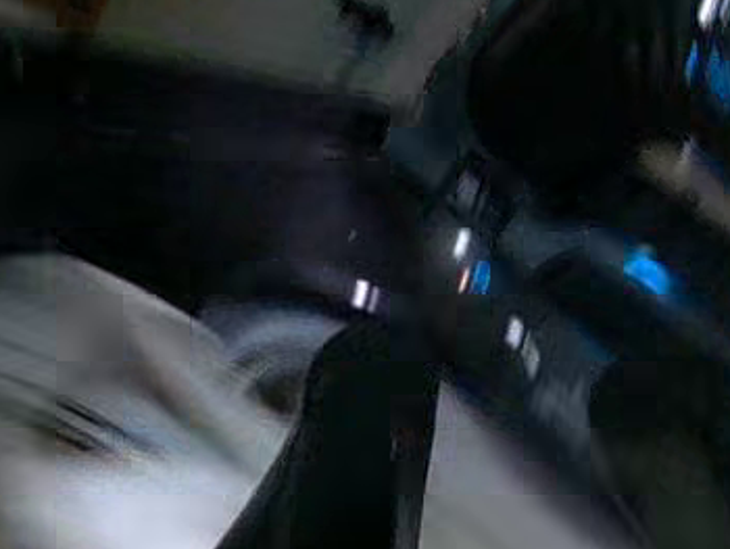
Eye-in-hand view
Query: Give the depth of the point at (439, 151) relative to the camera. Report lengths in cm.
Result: 52.4 cm
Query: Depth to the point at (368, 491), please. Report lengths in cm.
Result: 6.6 cm
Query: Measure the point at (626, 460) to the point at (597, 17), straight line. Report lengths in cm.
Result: 43.5 cm
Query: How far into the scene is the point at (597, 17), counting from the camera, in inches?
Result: 18.9 in
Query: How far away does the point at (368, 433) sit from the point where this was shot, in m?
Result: 0.072 m
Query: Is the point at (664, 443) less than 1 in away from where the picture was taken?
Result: no
